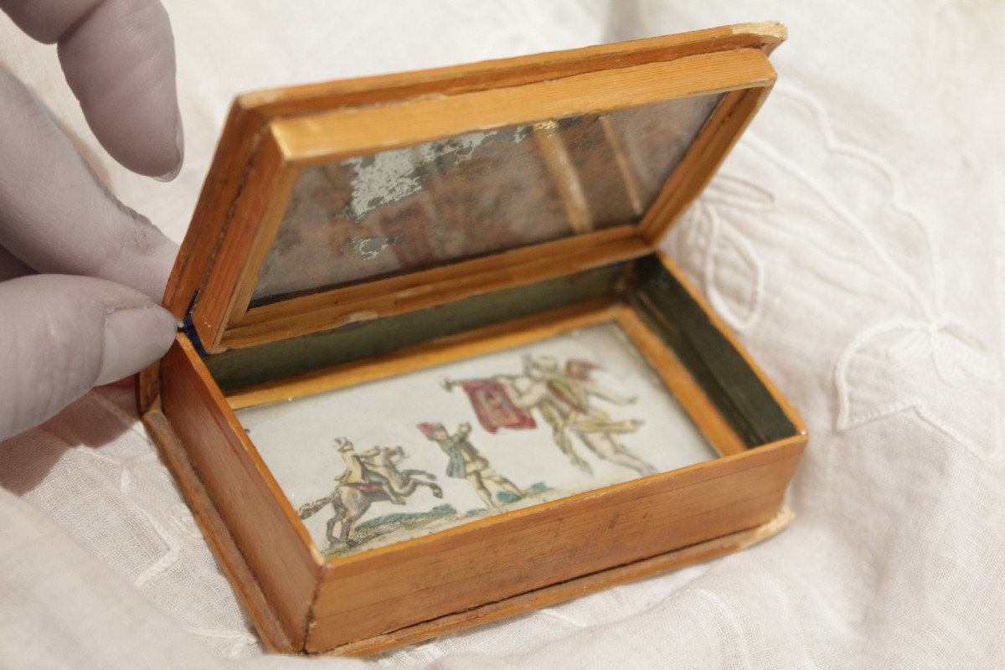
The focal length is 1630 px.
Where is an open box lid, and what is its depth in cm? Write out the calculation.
Position in the image: (456, 179)
Edges: (175, 270), (773, 79)
Span in pixels = sqrt((773 - 175)^2 + (270 - 79)^2) = 628 px
Physical span ≈ 9.4 cm
Depth = focal length * physical span / span in pixels = 1630 * 9.4 / 628 = 24.4 cm
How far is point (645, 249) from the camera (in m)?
0.288
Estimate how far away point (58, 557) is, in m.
0.215
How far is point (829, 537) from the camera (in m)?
0.274
